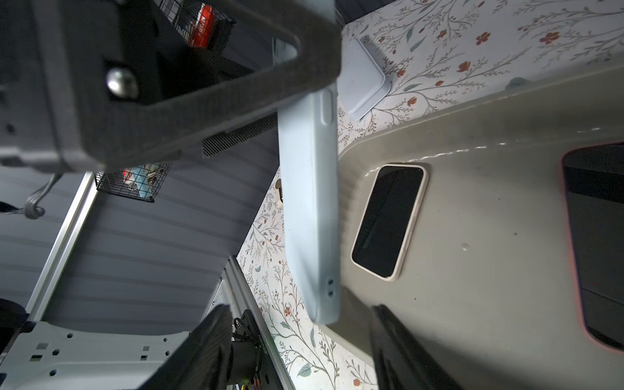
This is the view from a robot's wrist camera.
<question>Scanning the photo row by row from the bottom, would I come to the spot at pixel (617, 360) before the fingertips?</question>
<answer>Yes.</answer>
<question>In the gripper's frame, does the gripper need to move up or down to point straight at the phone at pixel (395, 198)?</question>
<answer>To aim directly at the phone at pixel (395, 198), the end effector must shift, in its own frame, down.</answer>
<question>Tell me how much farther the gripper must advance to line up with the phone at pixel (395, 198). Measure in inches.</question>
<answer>8.4 inches or so.</answer>
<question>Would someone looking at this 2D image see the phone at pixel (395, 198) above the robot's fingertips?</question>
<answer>Yes.</answer>
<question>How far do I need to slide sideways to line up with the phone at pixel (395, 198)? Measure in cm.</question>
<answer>For the phone at pixel (395, 198): 13.0 centimeters to the right.</answer>
